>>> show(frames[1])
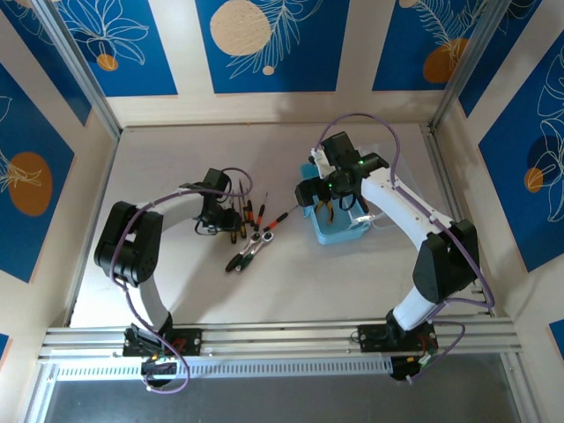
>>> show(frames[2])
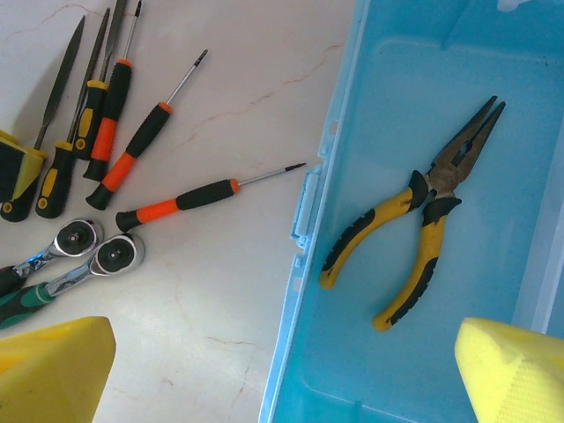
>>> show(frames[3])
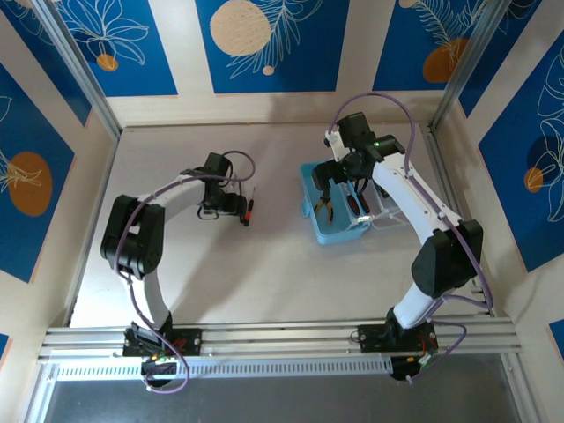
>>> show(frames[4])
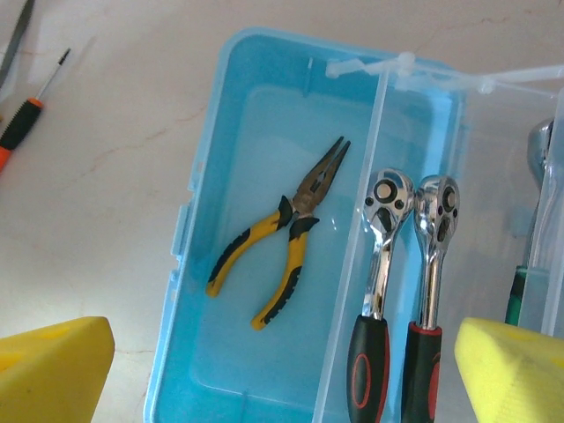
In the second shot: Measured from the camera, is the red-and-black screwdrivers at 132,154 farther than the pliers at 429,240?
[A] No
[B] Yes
B
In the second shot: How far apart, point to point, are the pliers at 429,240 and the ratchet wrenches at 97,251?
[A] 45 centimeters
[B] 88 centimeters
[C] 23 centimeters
C
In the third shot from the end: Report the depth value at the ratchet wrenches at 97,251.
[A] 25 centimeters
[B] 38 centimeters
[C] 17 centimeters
A
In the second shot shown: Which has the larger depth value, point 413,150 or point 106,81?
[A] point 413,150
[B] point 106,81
B
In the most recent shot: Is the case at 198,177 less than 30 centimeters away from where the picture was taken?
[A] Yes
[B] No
A
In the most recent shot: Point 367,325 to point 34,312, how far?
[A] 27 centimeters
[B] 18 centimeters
A
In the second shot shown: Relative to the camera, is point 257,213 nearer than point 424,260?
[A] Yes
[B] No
B
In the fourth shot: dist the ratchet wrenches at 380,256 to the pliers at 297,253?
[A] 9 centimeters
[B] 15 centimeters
A
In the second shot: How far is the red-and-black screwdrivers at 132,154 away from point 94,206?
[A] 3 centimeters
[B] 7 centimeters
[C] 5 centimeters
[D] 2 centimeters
C
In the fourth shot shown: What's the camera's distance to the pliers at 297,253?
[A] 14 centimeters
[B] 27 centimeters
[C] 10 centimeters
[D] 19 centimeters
B
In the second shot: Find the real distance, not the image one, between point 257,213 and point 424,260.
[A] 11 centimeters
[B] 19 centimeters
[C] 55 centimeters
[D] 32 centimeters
A
